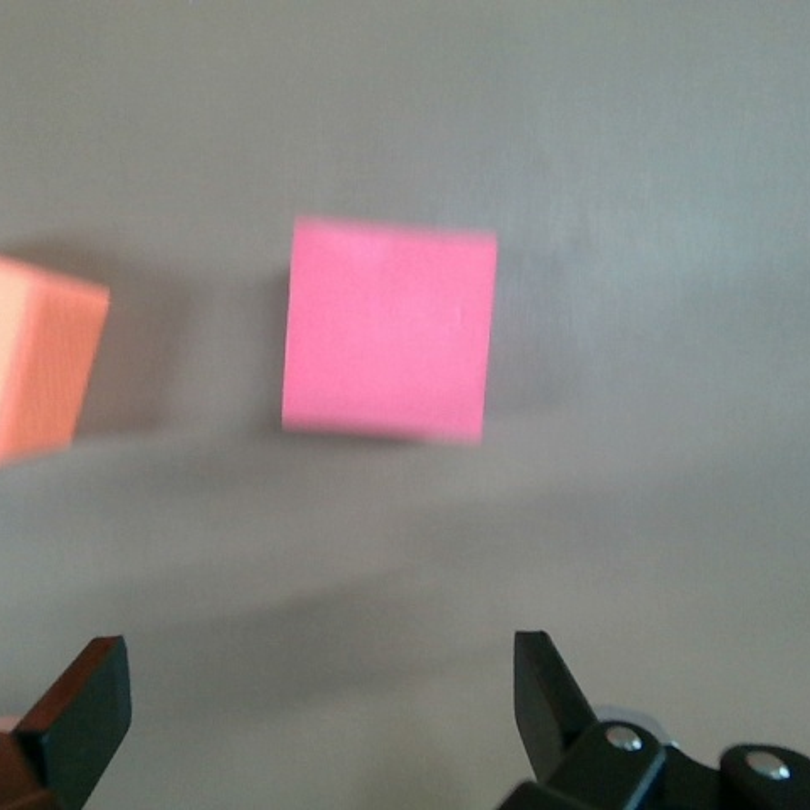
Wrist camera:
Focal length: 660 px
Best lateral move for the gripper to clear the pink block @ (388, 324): left.
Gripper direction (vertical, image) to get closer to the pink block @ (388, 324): up.
